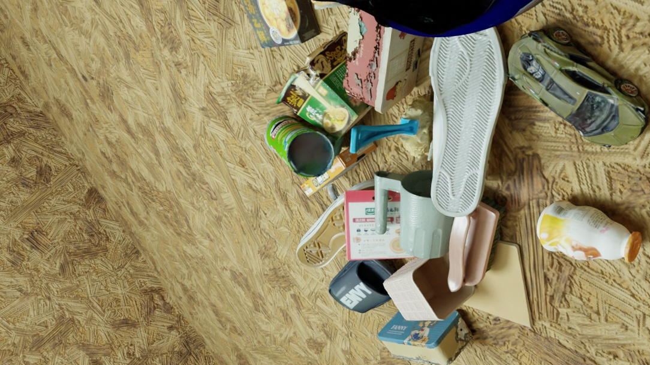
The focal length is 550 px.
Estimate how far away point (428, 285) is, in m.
0.836
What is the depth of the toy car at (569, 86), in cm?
56.4
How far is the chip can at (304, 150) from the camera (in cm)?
88.5
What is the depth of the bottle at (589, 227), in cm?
62.9
